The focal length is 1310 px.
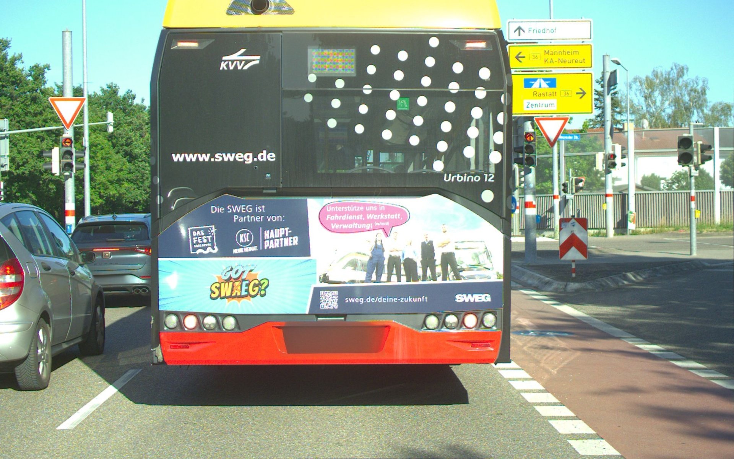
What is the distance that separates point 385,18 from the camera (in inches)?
357

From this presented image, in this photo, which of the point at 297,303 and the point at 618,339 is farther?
the point at 618,339

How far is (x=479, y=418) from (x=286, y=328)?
1.53 metres

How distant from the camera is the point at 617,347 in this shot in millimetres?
14200

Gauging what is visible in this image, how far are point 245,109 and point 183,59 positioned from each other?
55cm

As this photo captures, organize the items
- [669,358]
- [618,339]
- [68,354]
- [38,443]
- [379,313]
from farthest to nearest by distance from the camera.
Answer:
[618,339] > [669,358] > [68,354] > [379,313] > [38,443]

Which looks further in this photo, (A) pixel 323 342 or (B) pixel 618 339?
(B) pixel 618 339

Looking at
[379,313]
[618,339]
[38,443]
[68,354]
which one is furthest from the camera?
[618,339]

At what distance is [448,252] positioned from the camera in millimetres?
9134

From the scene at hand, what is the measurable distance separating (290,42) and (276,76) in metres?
0.28

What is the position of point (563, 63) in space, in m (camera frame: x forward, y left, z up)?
(30.64, -4.66, 3.75)

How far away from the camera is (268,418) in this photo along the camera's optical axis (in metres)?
9.41

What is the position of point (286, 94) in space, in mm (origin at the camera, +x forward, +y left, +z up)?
(9049, 543, 895)

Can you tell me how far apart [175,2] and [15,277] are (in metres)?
2.88

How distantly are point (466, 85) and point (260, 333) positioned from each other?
7.30ft

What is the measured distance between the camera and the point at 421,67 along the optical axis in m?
9.01

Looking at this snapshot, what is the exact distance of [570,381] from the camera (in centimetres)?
1143

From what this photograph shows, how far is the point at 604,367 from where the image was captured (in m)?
12.4

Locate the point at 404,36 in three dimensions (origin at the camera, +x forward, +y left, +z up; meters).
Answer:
(9.02, -0.27, 1.29)

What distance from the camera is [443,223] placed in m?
9.06

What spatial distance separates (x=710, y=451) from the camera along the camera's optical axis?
822 cm

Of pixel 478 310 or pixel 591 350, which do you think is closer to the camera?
pixel 478 310

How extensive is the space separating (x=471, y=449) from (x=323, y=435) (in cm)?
108
